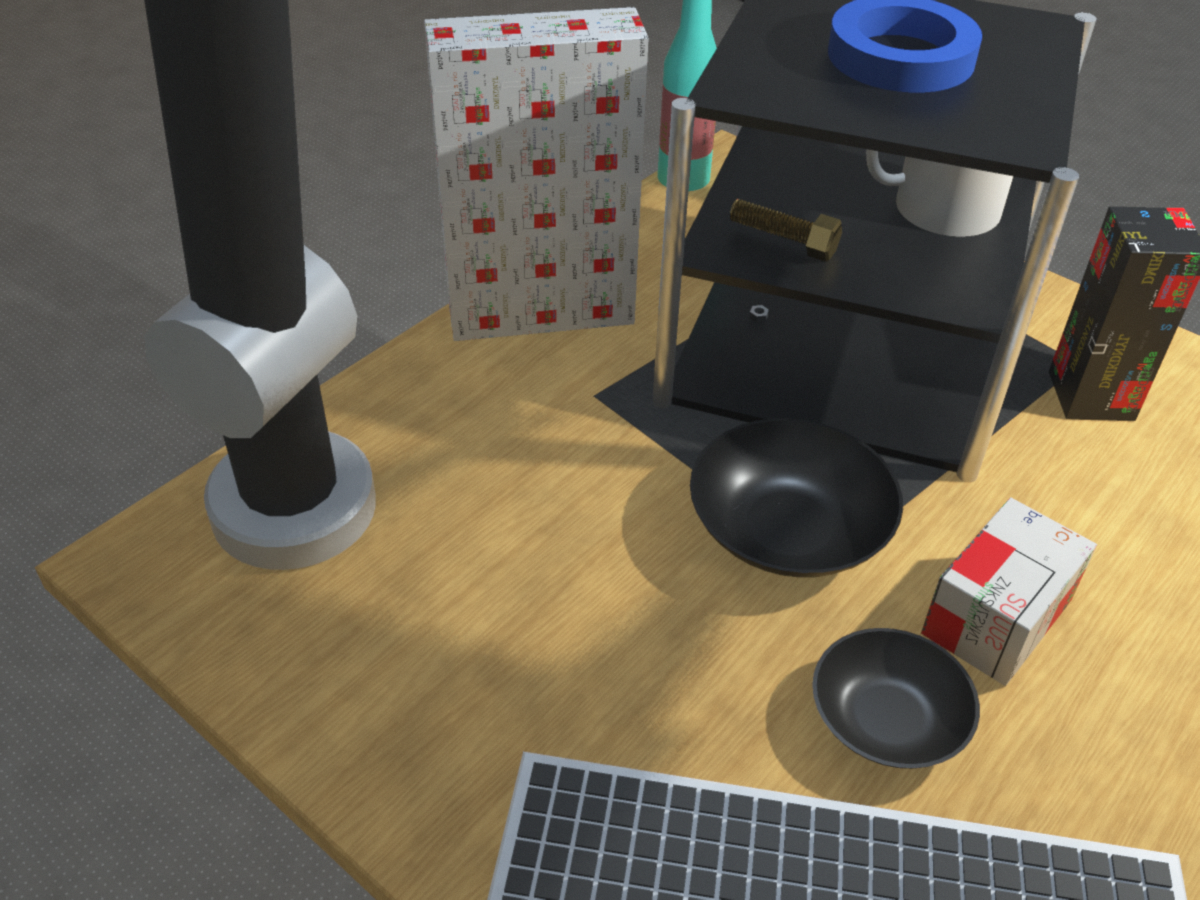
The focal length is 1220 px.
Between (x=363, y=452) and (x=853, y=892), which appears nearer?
(x=853, y=892)

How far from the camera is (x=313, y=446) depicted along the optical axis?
924 mm

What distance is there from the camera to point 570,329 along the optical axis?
117.8cm

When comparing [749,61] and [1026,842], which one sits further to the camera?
[749,61]

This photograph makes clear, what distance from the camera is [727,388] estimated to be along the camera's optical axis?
1.109 meters

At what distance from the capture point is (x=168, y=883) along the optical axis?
5.117 ft

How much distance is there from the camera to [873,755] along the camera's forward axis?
837mm

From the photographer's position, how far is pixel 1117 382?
1.068m

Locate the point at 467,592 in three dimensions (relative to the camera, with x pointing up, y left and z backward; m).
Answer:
(-0.111, 0.103, -0.947)

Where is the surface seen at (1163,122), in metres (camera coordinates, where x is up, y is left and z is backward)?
(0.807, -1.388, -2.993)

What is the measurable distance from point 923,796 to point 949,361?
0.460 metres

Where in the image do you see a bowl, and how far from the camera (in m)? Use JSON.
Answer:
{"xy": [796, 497], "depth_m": 1.020}

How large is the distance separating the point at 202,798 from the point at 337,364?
90.4cm

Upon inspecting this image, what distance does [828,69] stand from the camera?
3.087 ft

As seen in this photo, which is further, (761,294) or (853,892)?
(761,294)

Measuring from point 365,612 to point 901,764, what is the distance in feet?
1.340

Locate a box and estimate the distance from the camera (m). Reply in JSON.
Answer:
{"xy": [1126, 312], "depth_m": 1.014}

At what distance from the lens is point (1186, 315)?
2.443 m

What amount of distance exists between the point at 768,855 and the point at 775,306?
583 millimetres
